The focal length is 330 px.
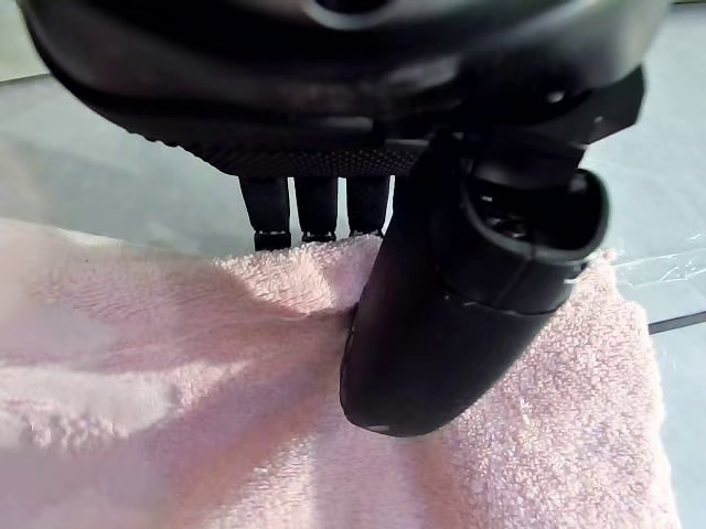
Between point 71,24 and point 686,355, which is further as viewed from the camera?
point 686,355

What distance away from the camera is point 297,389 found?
0.341 feet

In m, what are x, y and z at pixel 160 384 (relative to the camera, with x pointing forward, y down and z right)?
(0.107, 0.034, -0.066)

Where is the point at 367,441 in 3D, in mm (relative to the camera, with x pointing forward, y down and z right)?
(103, 50, 0)

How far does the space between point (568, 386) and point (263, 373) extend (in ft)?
0.296

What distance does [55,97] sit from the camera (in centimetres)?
18.5

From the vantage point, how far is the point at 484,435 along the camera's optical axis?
0.097 meters

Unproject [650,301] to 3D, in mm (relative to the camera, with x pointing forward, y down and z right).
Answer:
(198, 14, 167)

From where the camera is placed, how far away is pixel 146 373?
10.7 cm

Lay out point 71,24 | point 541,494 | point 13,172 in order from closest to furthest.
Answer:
point 71,24 < point 541,494 < point 13,172

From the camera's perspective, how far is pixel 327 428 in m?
0.103

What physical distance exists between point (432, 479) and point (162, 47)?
11.3cm

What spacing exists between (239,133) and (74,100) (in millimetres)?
212

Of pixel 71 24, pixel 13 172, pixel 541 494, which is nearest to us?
pixel 71 24

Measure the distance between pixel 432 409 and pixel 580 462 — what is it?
5.1cm

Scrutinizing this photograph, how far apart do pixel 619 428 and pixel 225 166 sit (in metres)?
0.121

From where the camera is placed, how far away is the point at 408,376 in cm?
6.8

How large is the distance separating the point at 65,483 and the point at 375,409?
111 mm

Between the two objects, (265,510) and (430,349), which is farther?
(265,510)

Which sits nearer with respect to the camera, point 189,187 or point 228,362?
point 228,362

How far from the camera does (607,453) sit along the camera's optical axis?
91mm

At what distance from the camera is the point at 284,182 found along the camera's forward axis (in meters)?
0.102

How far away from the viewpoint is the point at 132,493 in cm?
10.6
